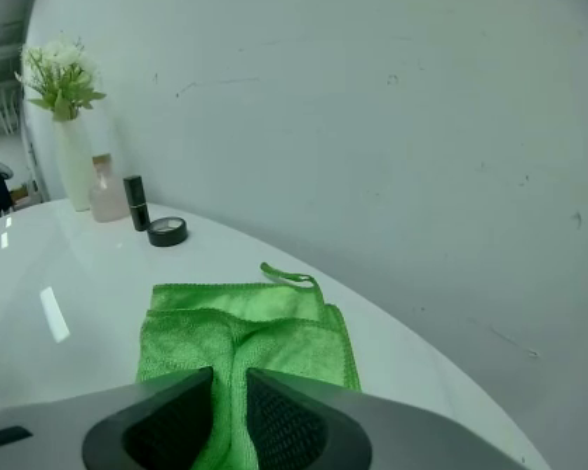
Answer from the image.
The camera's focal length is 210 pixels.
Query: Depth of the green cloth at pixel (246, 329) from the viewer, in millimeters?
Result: About 115 millimeters.
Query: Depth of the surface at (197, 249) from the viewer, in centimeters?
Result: Roughly 22.0 centimeters.
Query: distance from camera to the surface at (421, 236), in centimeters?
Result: 18.6 centimeters.
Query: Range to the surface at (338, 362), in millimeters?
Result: 122 millimeters.
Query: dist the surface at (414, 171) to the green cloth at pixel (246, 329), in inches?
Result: approx 7.0 inches
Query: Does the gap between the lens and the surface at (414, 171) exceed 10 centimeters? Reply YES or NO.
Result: YES.
